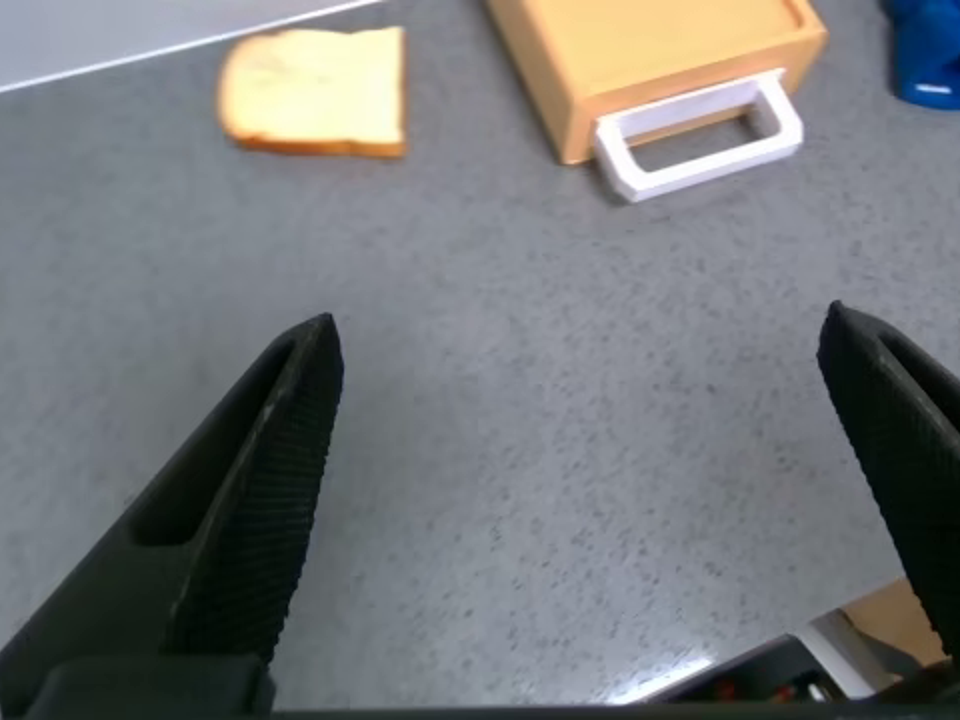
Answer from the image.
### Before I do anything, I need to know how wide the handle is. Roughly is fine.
Around 0.06 m

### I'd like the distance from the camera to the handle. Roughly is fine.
Around 0.47 m

